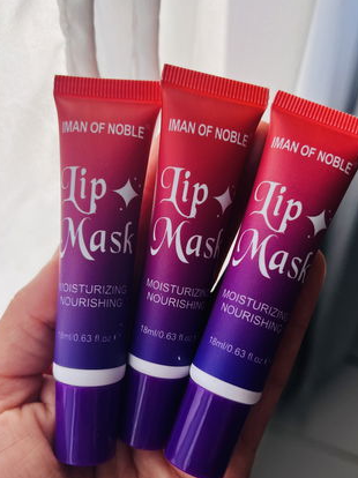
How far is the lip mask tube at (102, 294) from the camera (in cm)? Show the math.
Endpoints: (105, 79), (105, 459)
Real size ≈ 10.9 cm
Size in the image = 459 − 79 = 380 px
Focal length ≈ 460 px
Distance from the camera = focal length × real size / size in the image = 460 × 10.9 / 380 = 13.2 cm
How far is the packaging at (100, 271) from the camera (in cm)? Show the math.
Endpoints: (104, 78), (104, 459)
Real size ≈ 10.9 cm
Size in the image = 459 − 78 = 381 px
Distance from the camera = focal length × real size / size in the image = 460 × 10.9 / 381 = 13.2 cm
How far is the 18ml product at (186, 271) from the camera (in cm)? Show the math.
Endpoints: (203, 73), (158, 449)
Real size ≈ 11.0 cm
Size in the image = √((203 − 158)² + (449 − 73)²) = 379 px
Distance from the camera = focal length × real size / size in the image = 460 × 11.0 / 379 = 13.4 cm
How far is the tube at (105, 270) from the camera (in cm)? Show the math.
Endpoints: (105, 79), (105, 459)
Real size ≈ 10.9 cm
Size in the image = 459 − 79 = 380 px
Distance from the camera = focal length × real size / size in the image = 460 × 10.9 / 380 = 13.2 cm
